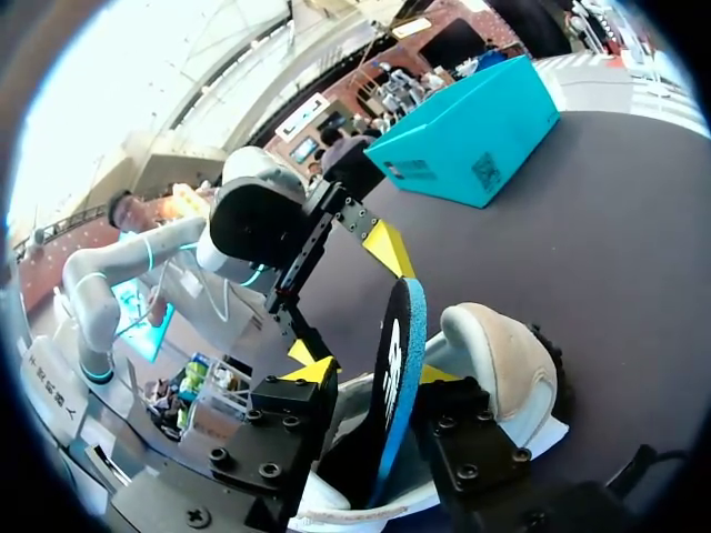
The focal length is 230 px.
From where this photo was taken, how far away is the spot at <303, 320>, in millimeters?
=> Maybe 195 millimeters.
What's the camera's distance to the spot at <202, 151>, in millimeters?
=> Around 4656 millimeters.
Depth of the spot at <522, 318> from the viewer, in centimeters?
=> It's 16.9 centimeters away.
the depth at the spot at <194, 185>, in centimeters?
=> Around 522.5 centimeters.
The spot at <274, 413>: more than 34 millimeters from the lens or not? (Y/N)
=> Y
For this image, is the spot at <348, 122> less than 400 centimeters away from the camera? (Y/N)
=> N
